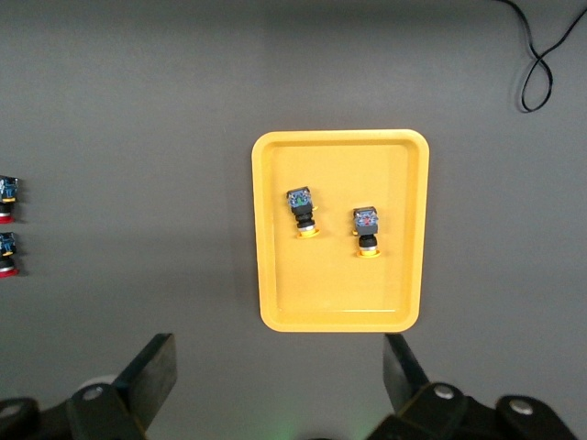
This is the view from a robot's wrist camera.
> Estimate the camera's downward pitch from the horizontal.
76°
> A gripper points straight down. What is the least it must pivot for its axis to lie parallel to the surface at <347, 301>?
90°
